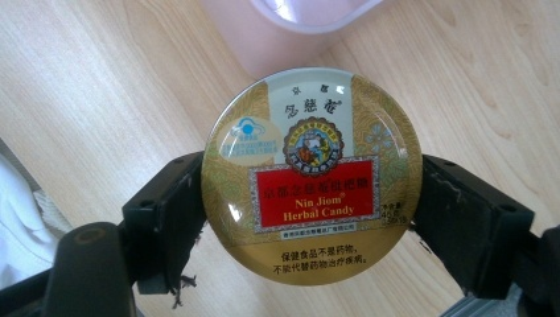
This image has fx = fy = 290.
The real-world width of the round candy tin at [312, 165] is close to 2.5 inches.
Looking through the camera, the round candy tin at [312, 165] is about 3.2 inches away.
